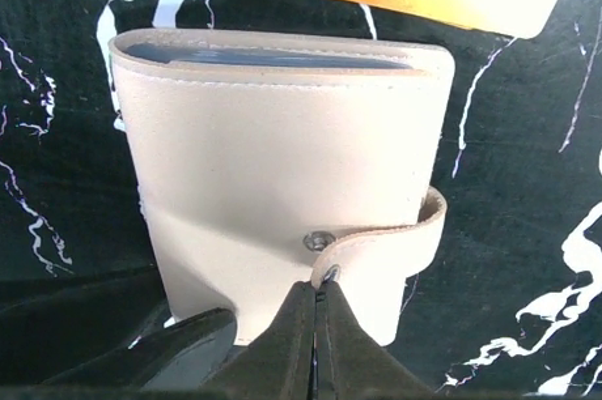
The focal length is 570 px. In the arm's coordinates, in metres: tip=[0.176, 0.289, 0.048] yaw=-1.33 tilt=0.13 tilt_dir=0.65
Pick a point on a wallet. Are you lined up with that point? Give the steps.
Wallet: at (285, 122)
Spot straight below the gripper: (317, 262)
Error right in the picture ≈ -0.008 m
Error up in the picture ≈ 0.044 m
Picture right, in the arm's axes = (cos(yaw), sin(yaw)) = (cos(-1.33), sin(-1.33)) = (0.238, -0.971)
Picture up, in the arm's axes = (-sin(yaw), cos(yaw)) = (0.971, 0.238)
Move = error right * picture right + error up * picture up = -0.008 * (0.238, -0.971) + 0.044 * (0.971, 0.238) = (0.041, 0.018) m
New position = tip + move = (0.176, 0.289) + (0.041, 0.018) = (0.217, 0.307) m
Distance to move = sqrt(0.041^2 + 0.018^2) = 0.045 m
Lined up (within 0.02 m)? 0.045 >= 0.02, so no
